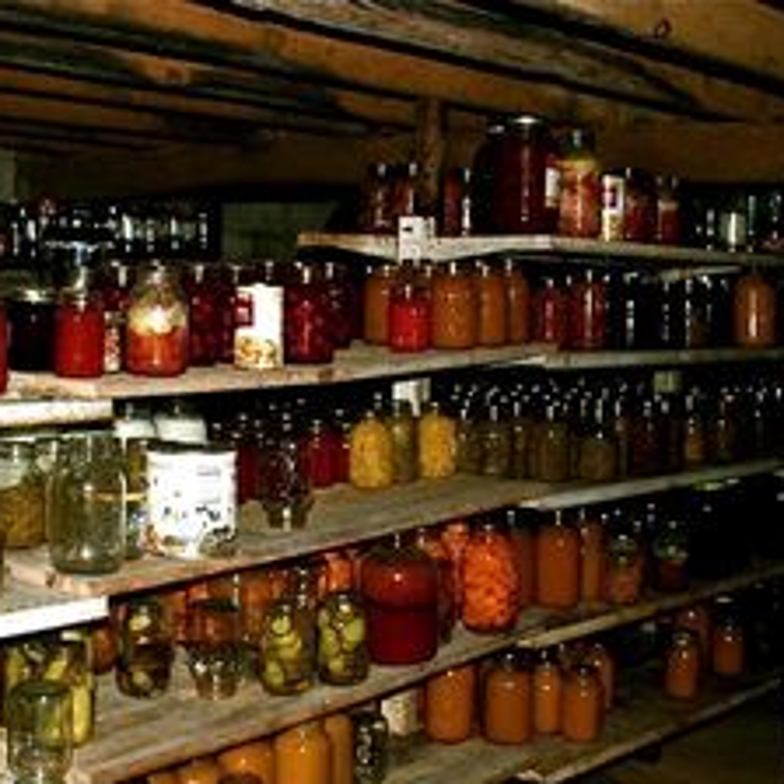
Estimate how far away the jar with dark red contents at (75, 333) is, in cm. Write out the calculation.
Opposite edges: (81, 288), (78, 379)
Physical size ≈ 19.8 cm
Apparent size = √((81 - 78)² + (379 - 288)²) = 91 px
Focal length ≈ 1430 px
Distance from the camera = focal length × physical size / apparent size = 1430 × 19.8 / 91 = 311.1 cm
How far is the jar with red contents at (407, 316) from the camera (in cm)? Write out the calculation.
Opposite edges: (409, 278), (409, 352)
Physical size ≈ 21.2 cm
Apparent size = 352 - 278 = 74 px
Distance from the camera = focal length × physical size / apparent size = 1430 × 21.2 / 74 = 409.7 cm
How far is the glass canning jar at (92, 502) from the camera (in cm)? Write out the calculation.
Opposite edges: (91, 431), (90, 574)
Physical size ≈ 33.2 cm
Apparent size = √((91 - 90)² + (574 - 431)²) = 143 px
Distance from the camera = focal length × physical size / apparent size = 1430 × 33.2 / 143 = 332.0 cm
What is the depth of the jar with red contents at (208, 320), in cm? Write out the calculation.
Opposite edges: (208, 262), (208, 366)
Physical size ≈ 25.6 cm
Apparent size = 366 - 262 = 104 px
Distance from the camera = focal length × physical size / apparent size = 1430 × 25.6 / 104 = 352.0 cm
